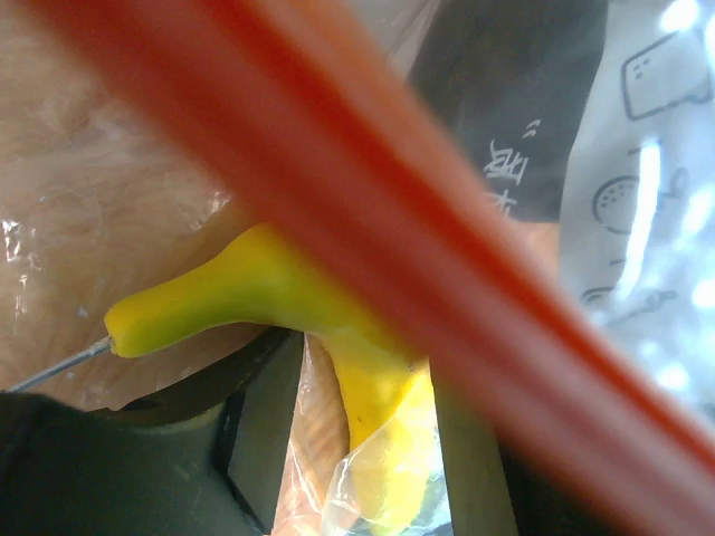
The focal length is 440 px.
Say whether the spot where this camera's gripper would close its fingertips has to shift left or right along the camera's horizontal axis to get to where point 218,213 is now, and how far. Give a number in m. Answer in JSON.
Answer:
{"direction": "left", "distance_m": 0.040}

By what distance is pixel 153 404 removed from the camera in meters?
0.072

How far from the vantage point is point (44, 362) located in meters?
0.101

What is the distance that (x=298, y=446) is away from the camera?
0.552 ft

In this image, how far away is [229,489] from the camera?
7.8 centimetres

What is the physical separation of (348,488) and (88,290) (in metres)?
0.137

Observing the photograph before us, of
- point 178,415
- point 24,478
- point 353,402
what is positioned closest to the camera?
point 24,478

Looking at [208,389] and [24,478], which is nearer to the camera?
[24,478]

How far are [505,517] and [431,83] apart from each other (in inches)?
3.51

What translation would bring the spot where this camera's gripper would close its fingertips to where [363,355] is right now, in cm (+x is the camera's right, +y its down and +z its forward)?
(0.1, 0.6, -2.0)

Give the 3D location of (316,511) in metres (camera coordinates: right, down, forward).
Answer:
(-0.020, 0.103, 0.186)

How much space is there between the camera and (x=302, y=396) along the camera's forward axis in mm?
162

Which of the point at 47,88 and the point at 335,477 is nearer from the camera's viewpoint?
the point at 47,88

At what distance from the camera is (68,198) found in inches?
3.77

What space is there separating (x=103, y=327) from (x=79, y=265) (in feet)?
0.056

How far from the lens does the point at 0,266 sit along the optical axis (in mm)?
91

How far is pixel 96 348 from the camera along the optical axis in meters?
0.108

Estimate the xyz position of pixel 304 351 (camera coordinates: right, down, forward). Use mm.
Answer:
(-21, 28, 157)

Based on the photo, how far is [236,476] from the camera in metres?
0.081

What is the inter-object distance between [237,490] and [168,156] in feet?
0.259

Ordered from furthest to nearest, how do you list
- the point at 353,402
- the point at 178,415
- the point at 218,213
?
the point at 353,402 > the point at 218,213 > the point at 178,415

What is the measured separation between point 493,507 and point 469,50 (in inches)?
3.47

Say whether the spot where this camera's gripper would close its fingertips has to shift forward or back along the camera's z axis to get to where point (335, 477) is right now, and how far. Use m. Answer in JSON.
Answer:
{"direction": "forward", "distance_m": 0.039}

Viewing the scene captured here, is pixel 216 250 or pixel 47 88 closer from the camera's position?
pixel 47 88

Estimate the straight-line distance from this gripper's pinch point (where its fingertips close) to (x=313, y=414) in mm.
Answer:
46

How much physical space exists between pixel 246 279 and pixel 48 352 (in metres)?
0.049

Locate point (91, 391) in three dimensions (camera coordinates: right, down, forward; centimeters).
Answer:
(-6.9, 3.0, 11.0)
